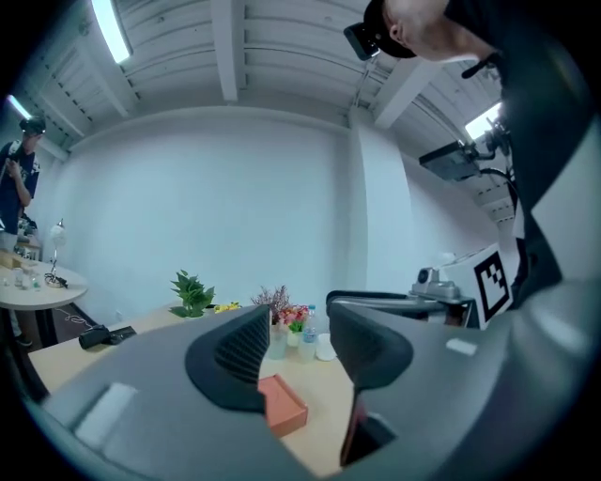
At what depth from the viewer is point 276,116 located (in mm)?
1126

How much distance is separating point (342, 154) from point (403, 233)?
93.4 centimetres

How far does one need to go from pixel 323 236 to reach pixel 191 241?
3.390ft

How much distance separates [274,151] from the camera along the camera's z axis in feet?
3.72

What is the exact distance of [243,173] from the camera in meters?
1.06

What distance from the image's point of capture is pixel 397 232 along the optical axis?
3.256 ft

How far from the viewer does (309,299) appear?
1035 millimetres

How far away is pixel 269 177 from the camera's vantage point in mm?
1096

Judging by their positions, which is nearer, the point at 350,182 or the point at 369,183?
the point at 369,183

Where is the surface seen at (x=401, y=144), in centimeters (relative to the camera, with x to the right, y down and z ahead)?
(127.2, -121.5, 137.2)

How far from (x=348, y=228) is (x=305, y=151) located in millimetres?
808

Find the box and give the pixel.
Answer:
(282, 406)

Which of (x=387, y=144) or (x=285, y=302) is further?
(x=387, y=144)

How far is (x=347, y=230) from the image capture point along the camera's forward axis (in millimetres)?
1168

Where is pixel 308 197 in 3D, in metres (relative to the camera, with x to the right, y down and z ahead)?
(0.061, -0.347, 1.137)

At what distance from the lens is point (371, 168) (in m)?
1.03

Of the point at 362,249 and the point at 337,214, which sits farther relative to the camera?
the point at 337,214

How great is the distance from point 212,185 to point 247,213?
0.39 m
